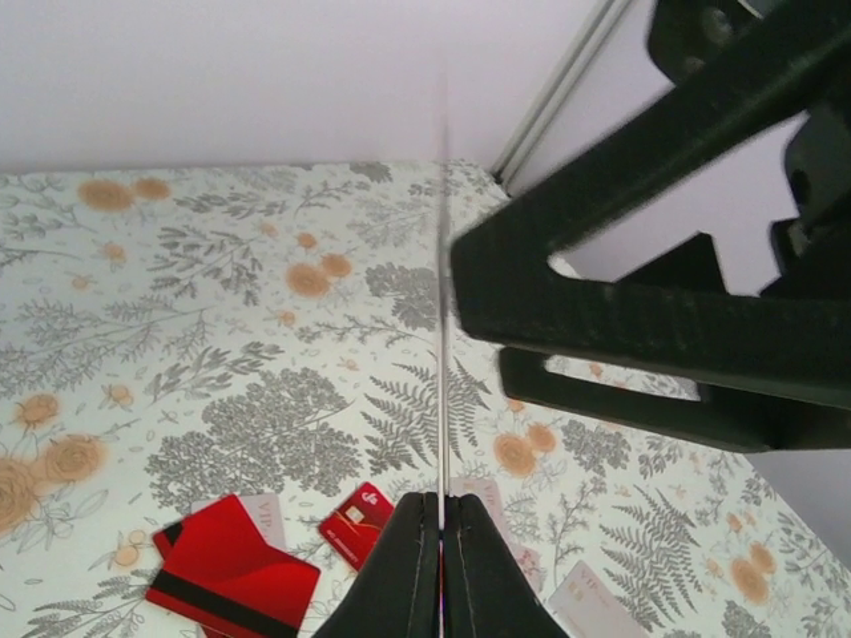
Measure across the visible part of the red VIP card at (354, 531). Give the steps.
Real size ≈ 5.0 cm
Endpoints: (336, 550), (387, 499)
Size in the image = √((387 − 336)² + (550 − 499)²) = 72 px
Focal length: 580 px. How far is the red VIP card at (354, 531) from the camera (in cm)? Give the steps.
Depth = focal length × real size / size in the image = 580 × 5.0 / 72 = 40.3 cm
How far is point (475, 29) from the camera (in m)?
0.627
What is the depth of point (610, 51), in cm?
72.9
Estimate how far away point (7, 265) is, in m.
0.398
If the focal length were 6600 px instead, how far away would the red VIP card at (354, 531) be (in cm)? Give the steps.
Depth = focal length × real size / size in the image = 6600 × 5.0 / 72 = 458.3 cm
